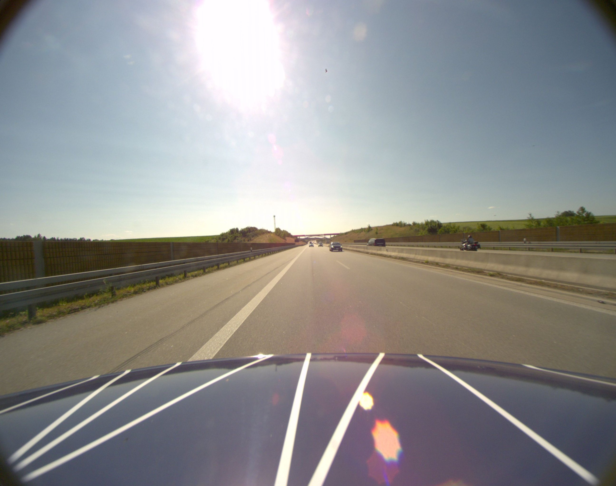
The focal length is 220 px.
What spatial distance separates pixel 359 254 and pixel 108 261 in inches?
854

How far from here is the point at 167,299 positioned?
6.94 metres

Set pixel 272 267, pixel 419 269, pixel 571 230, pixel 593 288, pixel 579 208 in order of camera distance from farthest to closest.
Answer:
pixel 579 208 > pixel 571 230 > pixel 272 267 > pixel 419 269 > pixel 593 288

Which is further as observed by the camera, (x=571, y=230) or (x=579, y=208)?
(x=579, y=208)

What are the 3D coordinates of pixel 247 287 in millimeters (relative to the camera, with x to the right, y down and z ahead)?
(-2461, 1653, 8572)

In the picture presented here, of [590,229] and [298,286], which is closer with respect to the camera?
[298,286]

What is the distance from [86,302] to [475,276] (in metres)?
14.3

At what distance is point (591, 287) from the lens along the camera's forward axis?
5.79m

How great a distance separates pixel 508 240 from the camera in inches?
983

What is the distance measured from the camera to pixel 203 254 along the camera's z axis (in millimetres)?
15888

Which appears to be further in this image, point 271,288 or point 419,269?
point 419,269

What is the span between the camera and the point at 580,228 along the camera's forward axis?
18.3m

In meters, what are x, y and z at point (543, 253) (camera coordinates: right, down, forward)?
(20.69, 0.67, 19.10)

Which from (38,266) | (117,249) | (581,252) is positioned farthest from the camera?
(581,252)

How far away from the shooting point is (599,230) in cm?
1702

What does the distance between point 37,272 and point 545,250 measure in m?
33.7

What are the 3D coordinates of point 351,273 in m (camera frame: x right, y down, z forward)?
(2.20, 1.45, 11.12)

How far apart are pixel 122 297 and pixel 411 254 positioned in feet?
55.4

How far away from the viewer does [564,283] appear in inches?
252

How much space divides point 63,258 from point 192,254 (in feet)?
24.6

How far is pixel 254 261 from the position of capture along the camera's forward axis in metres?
20.8

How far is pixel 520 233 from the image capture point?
23.5 meters

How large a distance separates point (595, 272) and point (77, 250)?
15678 millimetres
